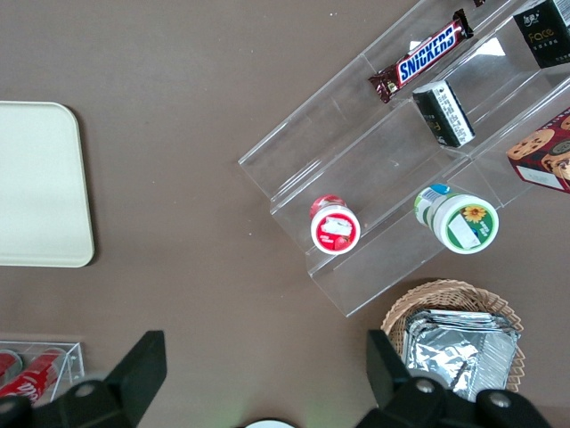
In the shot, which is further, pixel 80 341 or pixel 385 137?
pixel 80 341

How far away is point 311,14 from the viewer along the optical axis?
481 millimetres

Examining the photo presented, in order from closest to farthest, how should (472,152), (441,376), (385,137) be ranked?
(472,152) < (385,137) < (441,376)

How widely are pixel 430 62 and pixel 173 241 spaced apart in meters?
0.467

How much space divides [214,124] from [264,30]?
152mm

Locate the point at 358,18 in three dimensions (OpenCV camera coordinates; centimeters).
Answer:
(9.8, -27.7, 48.1)

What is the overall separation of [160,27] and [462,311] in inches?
24.25

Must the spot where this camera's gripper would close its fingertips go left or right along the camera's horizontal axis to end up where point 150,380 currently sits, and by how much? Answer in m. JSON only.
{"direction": "left", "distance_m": 0.041}

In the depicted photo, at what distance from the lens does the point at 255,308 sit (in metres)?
0.599

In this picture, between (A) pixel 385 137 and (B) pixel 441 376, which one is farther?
(B) pixel 441 376

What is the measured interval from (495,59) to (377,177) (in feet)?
0.729

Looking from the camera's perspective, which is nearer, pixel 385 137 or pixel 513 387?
pixel 385 137

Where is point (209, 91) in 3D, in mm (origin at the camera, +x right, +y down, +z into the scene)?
(-118, -183, 510)

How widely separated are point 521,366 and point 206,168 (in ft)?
2.053

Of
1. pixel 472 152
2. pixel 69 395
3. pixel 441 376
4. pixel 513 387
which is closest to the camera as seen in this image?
pixel 69 395

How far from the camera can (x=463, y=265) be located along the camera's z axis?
1.873 feet

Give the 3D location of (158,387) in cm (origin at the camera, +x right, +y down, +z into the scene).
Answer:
(-4.9, 6.5, 12.9)

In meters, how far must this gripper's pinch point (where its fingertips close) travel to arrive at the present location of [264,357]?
0.513

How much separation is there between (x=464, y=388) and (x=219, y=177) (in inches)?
20.40

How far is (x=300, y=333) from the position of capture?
24.00 inches

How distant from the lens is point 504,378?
54.7cm

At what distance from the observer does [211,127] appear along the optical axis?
0.523 meters

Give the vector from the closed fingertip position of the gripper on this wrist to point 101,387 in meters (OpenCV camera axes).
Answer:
(-0.044, -0.003, -0.057)

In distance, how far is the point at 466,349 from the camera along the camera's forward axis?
0.530 m

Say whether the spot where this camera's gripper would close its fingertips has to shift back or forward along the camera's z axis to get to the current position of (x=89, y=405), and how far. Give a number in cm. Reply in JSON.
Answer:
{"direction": "back", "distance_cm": 6.6}

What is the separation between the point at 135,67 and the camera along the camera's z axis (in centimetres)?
50.3

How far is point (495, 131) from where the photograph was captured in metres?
0.388
